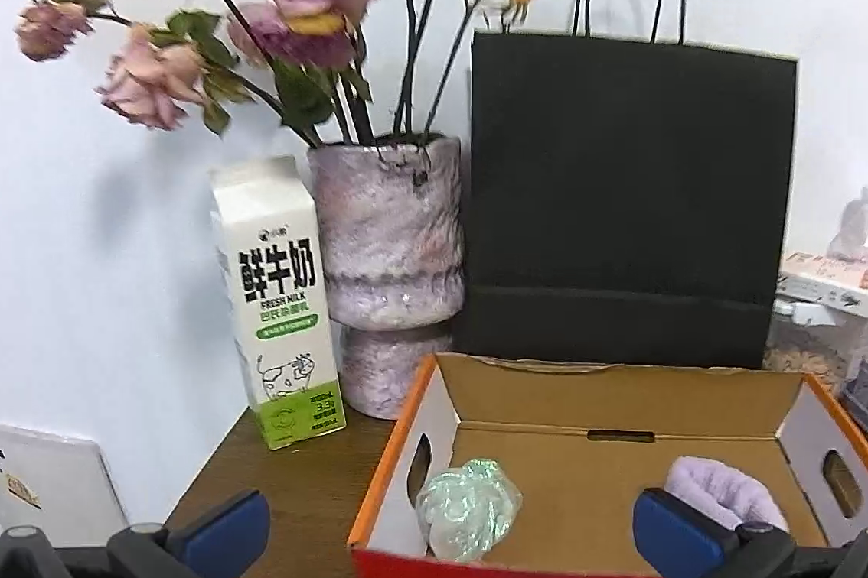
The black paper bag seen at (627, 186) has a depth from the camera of 0.407 meters.
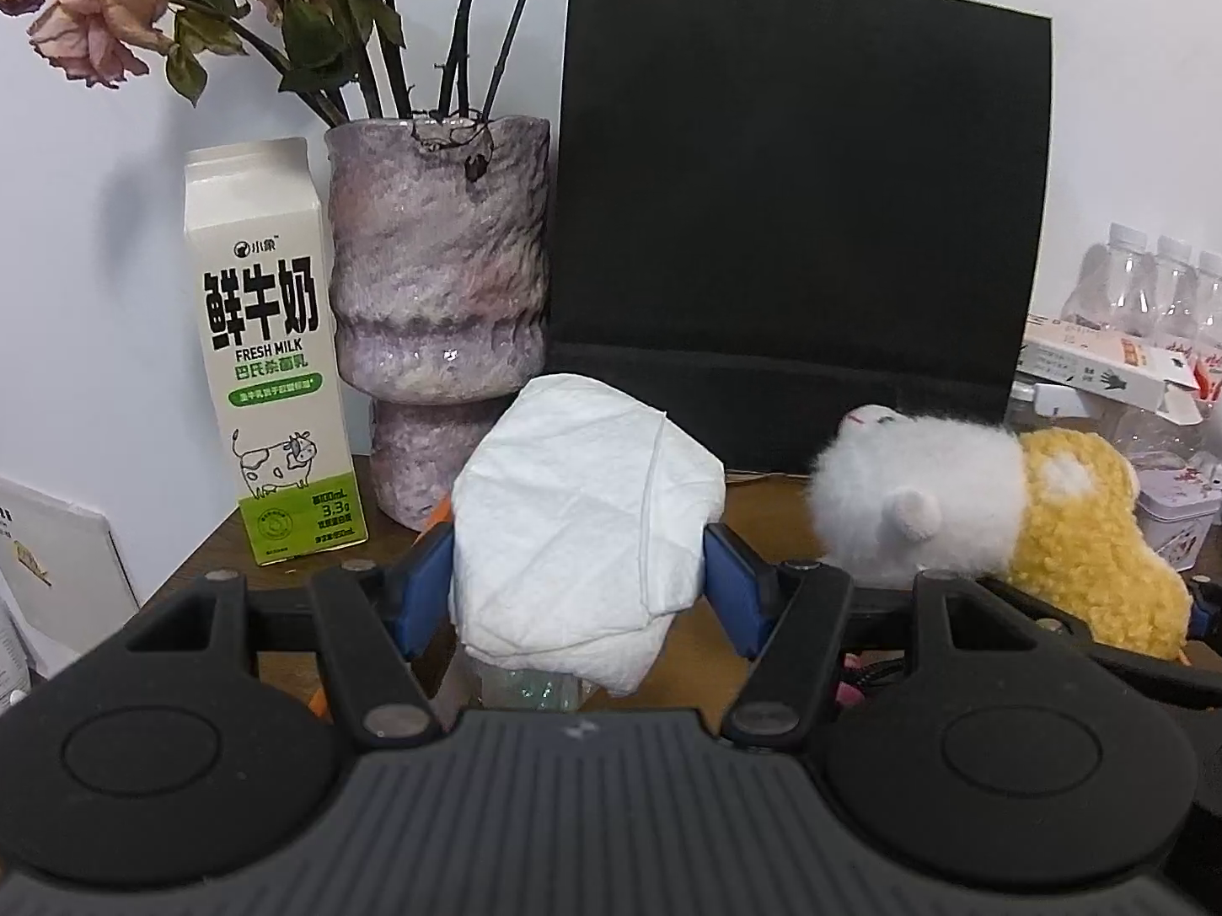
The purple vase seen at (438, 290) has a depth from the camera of 0.303 meters.
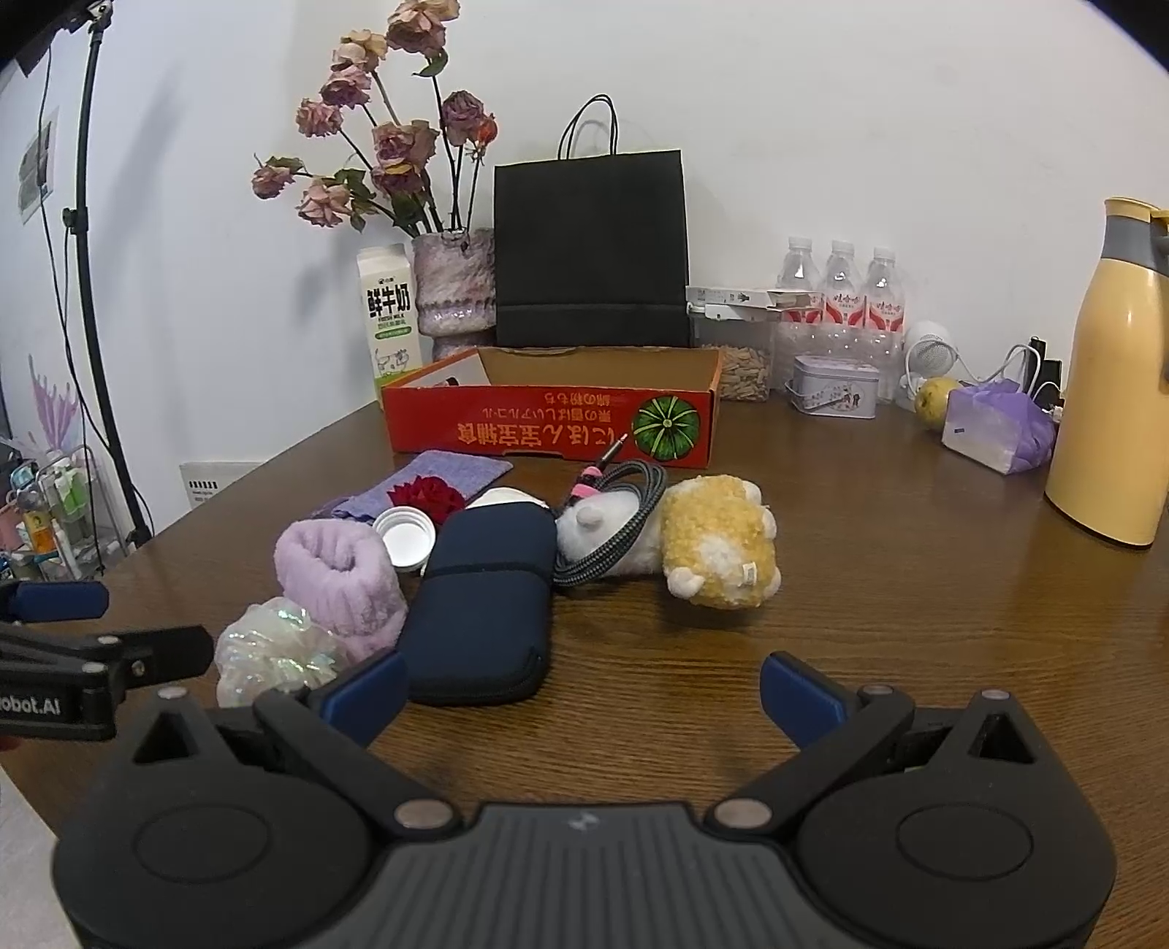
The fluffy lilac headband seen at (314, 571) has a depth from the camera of 0.245 meters.
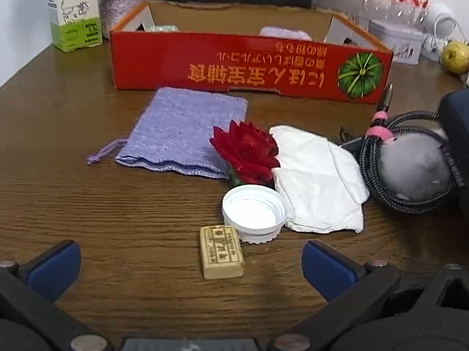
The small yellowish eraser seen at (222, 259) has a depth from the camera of 0.184 meters.
